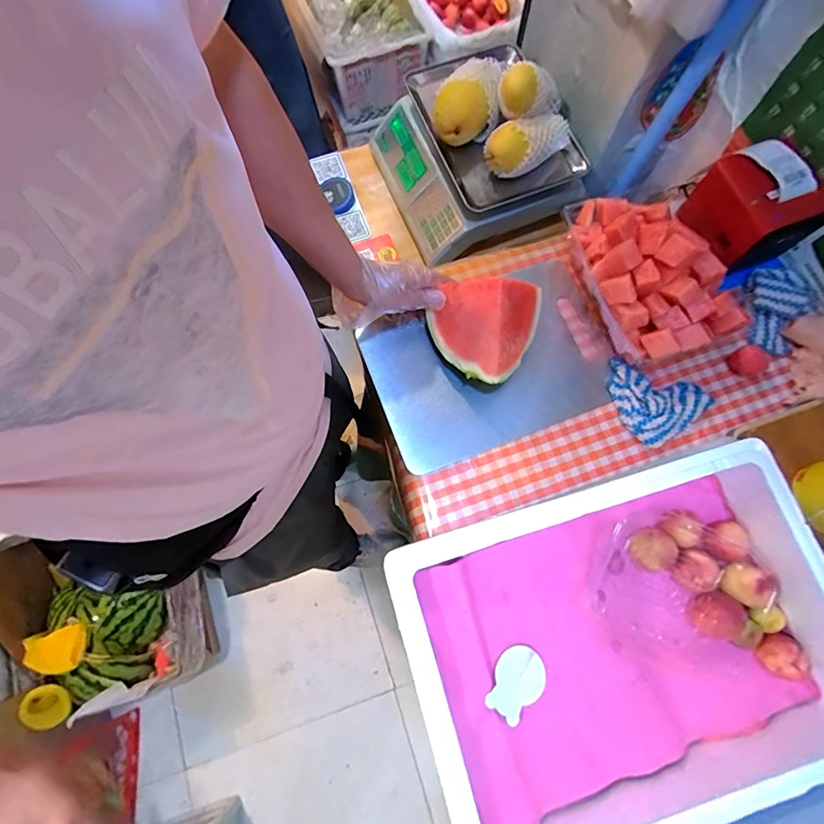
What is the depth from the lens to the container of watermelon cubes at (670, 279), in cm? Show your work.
Opposite edges: (599, 197), (678, 355)
Real span parallel to the image plane ~ 23.7 cm
Span in the image = sqrt((678 - 599)**2 + (355 - 197)**2) = 177 px
Focal length ~ 440 px
Distance from the camera = focal length * real span / span in the image = 440 * 23.7 / 177 = 58.9 cm
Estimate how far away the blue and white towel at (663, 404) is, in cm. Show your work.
Opposite edges: (609, 369), (713, 404)
Real span parallel to the image plane ~ 14.9 cm
Span in the image = sqrt((713 - 609)**2 + (404 - 369)**2) = 110 px
Distance from the camera = focal length * real span / span in the image = 440 * 14.9 / 110 = 59.6 cm
